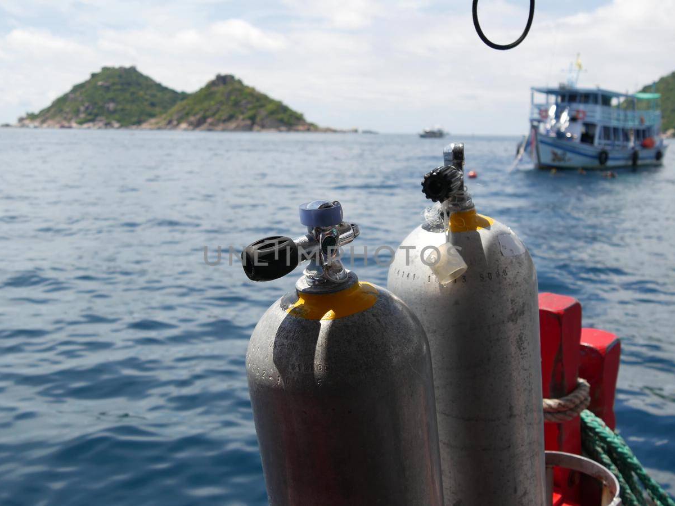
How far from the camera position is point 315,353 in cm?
127

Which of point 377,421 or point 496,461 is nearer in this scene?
point 377,421

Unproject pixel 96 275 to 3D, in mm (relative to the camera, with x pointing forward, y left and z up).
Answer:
(11306, 4478, -412)

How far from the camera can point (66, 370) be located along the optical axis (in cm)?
679

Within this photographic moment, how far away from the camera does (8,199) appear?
22.5 m

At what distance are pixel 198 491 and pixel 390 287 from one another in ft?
11.2

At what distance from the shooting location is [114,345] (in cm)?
758

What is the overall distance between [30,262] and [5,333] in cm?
482

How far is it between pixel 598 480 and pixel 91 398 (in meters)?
5.01

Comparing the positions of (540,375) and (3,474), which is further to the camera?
(3,474)

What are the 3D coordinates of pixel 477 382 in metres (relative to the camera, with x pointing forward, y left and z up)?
(1.80, -0.41, -0.38)

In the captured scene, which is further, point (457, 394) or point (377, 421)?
point (457, 394)

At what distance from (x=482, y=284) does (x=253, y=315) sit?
7472 mm

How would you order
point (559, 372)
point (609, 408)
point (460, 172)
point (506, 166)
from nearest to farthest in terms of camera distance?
1. point (460, 172)
2. point (559, 372)
3. point (609, 408)
4. point (506, 166)

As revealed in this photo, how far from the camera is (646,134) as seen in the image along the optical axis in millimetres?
45046

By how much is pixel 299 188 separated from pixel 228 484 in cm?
2472

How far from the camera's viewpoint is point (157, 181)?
3061cm

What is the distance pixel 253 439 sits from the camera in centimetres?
542

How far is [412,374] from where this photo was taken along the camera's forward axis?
4.43 ft

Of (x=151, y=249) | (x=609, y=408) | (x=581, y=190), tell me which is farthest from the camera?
(x=581, y=190)

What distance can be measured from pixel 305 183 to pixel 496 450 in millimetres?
30294

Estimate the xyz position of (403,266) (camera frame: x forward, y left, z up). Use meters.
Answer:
(1.85, -0.20, -0.04)

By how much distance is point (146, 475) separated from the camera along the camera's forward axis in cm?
477
